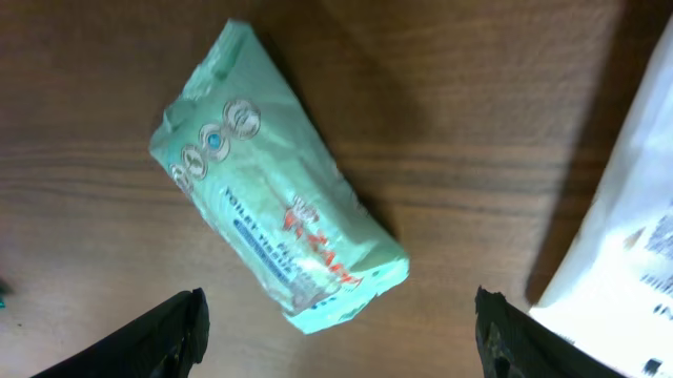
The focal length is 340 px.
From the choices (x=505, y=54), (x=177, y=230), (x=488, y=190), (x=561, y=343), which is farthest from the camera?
(x=177, y=230)

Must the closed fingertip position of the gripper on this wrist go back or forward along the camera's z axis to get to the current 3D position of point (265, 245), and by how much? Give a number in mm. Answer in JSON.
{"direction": "forward", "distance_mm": 36}

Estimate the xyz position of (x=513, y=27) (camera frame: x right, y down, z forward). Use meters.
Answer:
(0.055, -0.049, 0.103)

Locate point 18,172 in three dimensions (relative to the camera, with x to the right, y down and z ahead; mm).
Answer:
(-207, -10, 222)

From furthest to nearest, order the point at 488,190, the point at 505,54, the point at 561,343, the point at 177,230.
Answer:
the point at 177,230
the point at 488,190
the point at 505,54
the point at 561,343

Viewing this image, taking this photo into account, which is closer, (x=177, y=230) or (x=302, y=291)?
(x=302, y=291)

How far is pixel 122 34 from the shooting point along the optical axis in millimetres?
148

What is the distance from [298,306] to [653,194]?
125 millimetres

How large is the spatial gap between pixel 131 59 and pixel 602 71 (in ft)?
0.590

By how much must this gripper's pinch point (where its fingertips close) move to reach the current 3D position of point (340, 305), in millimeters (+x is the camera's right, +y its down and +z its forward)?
(3, 13, 43)

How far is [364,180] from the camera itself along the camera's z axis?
0.143 meters

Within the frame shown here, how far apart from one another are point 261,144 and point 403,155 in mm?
54

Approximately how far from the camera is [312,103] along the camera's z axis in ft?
0.442

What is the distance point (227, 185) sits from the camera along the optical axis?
126 mm

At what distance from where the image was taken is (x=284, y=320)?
8.06 inches

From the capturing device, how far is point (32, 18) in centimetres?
15.9

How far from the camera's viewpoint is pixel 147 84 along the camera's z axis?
6.14 inches

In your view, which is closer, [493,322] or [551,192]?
[493,322]

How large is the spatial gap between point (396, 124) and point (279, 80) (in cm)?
4.6

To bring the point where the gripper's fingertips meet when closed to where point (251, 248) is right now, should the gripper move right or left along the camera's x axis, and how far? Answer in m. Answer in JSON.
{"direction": "left", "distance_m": 0.032}

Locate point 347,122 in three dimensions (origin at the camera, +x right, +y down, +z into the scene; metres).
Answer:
(0.006, -0.026, 0.134)

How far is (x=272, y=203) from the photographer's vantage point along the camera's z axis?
0.402 feet

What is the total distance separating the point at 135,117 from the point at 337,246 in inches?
4.84

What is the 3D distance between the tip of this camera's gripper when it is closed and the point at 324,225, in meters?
0.034

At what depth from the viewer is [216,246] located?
19.3 cm

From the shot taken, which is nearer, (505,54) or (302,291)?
(505,54)

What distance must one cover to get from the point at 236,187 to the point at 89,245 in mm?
177
